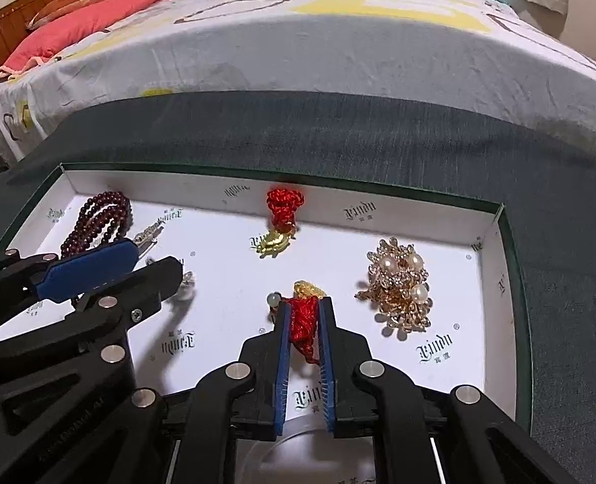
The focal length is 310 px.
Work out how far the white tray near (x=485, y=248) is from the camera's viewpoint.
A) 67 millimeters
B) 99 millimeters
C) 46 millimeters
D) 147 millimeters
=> D) 147 millimeters
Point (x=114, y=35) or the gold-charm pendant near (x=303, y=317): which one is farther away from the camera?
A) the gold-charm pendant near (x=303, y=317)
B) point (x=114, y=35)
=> B) point (x=114, y=35)
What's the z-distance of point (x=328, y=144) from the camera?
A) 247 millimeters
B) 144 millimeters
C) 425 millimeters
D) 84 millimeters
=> A) 247 millimeters
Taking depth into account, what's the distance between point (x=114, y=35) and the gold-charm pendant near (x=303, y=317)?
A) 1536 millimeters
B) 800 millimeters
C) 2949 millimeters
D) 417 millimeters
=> B) 800 millimeters
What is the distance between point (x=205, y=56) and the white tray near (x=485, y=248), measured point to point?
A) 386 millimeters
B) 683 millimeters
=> A) 386 millimeters
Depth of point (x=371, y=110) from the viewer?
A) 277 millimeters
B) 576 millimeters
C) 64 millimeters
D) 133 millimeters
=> A) 277 millimeters
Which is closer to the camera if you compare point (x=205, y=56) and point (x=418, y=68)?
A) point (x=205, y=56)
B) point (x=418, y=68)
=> B) point (x=418, y=68)
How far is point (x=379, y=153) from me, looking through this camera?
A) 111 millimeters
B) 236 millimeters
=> B) 236 millimeters
